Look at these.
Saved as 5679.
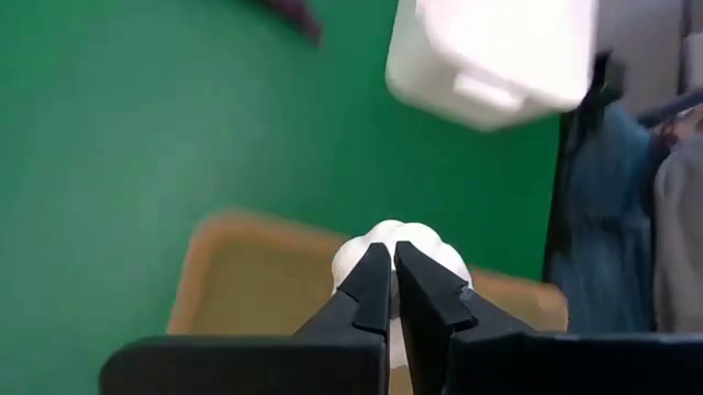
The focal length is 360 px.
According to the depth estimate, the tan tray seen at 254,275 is 21.2 centimeters from the camera.
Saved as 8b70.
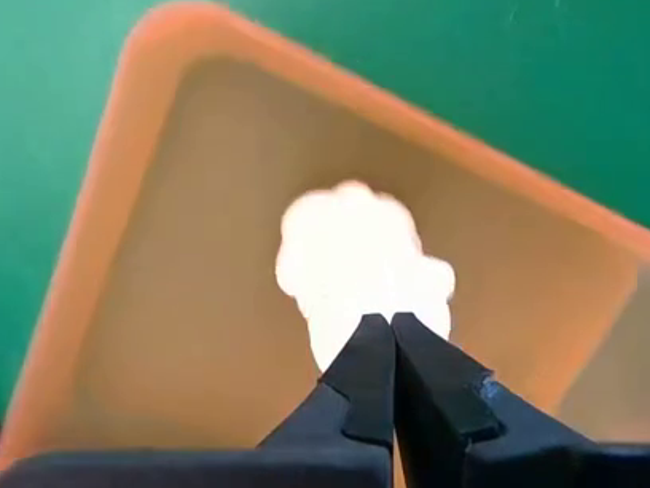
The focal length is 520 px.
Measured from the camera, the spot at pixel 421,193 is 22.9 centimeters away.
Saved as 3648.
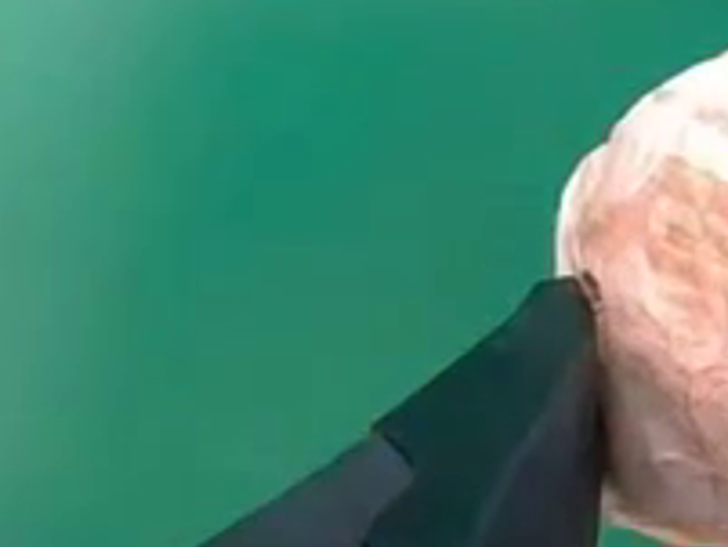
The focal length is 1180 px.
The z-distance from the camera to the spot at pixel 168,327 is 25.8 centimeters.
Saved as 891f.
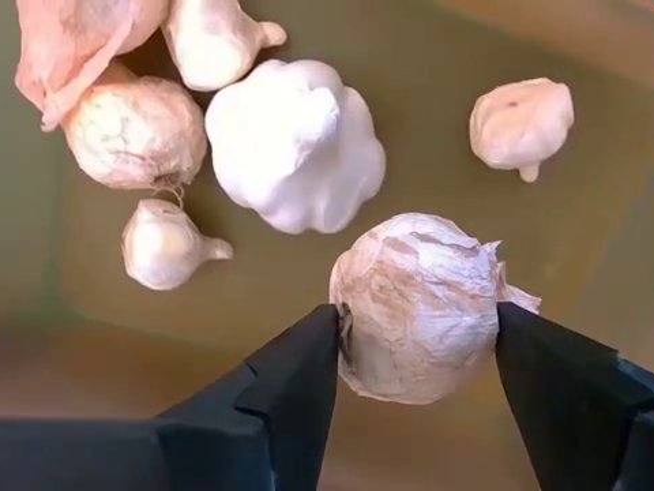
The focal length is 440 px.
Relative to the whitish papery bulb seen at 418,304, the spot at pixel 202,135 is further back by 6.5 centimeters.
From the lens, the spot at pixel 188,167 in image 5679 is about 23.8 centimeters away.
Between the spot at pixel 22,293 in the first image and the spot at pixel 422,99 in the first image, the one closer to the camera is the spot at pixel 22,293 in the first image.
